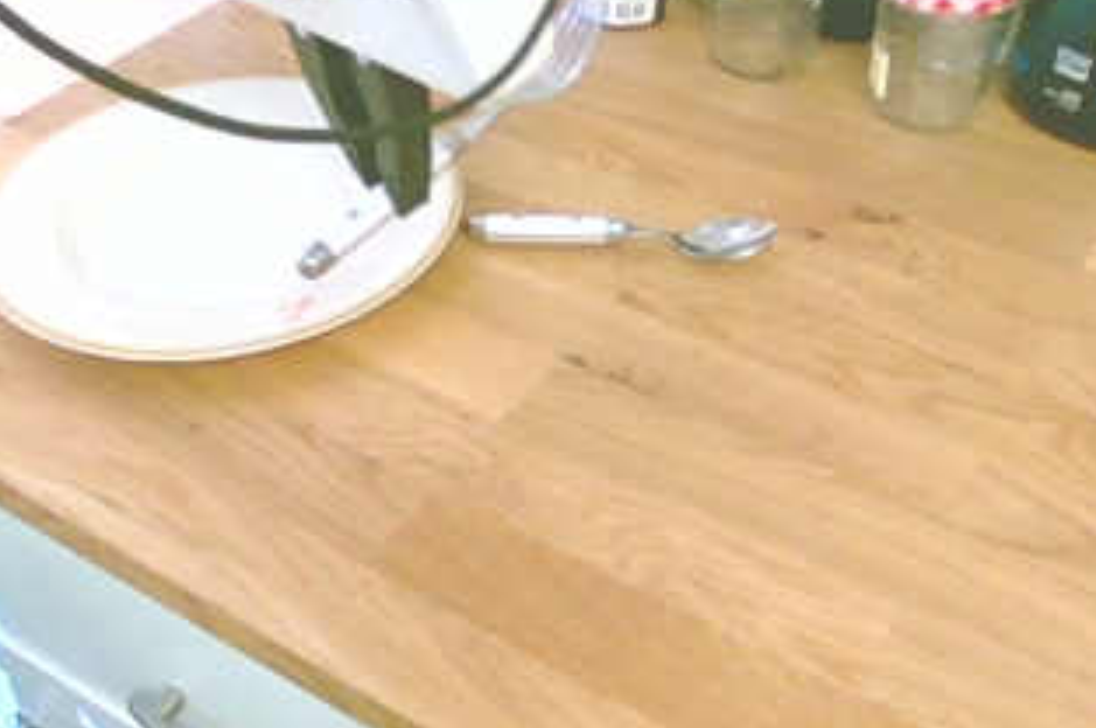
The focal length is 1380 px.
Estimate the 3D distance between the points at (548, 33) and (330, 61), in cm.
12.2
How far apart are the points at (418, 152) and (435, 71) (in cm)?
8.3
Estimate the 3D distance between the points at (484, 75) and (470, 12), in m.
0.029
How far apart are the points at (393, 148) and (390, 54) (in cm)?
6.5
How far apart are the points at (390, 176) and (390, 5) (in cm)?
10.8
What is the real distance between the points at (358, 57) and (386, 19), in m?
0.048
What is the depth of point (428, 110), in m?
0.559
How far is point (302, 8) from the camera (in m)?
0.530
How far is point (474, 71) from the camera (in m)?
0.474
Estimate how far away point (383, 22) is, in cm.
49.6
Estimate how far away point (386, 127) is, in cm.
55.6
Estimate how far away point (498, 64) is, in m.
0.459
